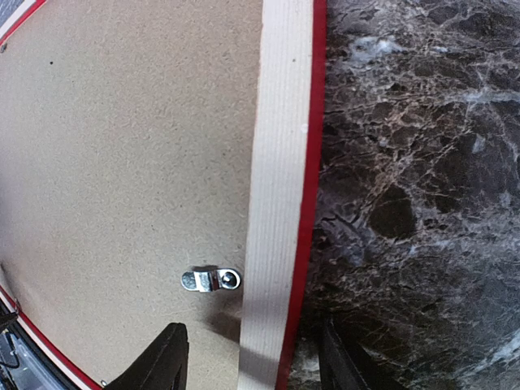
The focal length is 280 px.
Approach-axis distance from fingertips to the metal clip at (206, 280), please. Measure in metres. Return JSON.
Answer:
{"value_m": 0.013}
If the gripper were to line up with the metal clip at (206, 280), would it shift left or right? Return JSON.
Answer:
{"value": "left"}
